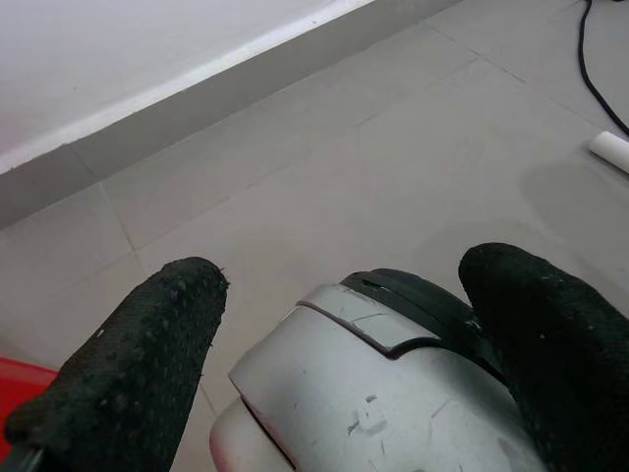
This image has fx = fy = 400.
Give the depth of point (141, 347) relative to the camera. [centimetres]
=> 6.3 centimetres or so.
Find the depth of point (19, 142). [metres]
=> Looks like 0.554 metres.
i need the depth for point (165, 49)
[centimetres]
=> Estimated at 55.7 centimetres.
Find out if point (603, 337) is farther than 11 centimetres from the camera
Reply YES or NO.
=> NO
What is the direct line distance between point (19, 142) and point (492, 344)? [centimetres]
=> I get 66.7 centimetres.
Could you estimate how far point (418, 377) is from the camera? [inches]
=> 4.1 inches or so.
